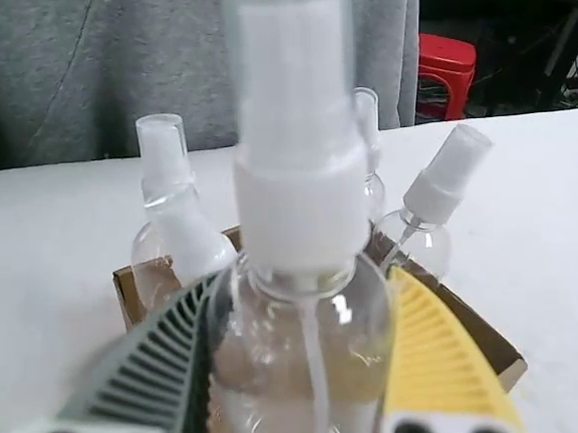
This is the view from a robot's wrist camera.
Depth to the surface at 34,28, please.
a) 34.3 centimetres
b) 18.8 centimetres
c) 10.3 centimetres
a
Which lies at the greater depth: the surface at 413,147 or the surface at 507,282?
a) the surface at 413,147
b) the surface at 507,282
a
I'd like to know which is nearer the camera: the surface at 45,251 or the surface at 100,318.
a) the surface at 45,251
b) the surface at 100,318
b
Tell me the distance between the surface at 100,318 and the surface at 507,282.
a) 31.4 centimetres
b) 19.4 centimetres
a
